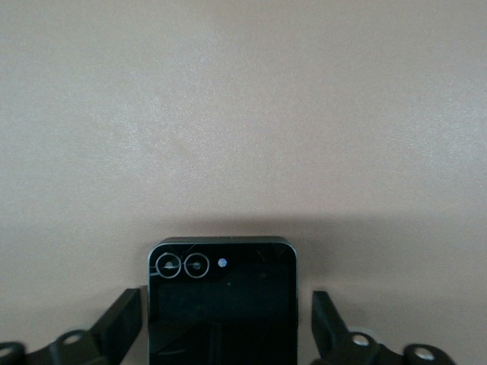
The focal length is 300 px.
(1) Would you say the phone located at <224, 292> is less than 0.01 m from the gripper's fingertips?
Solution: nope
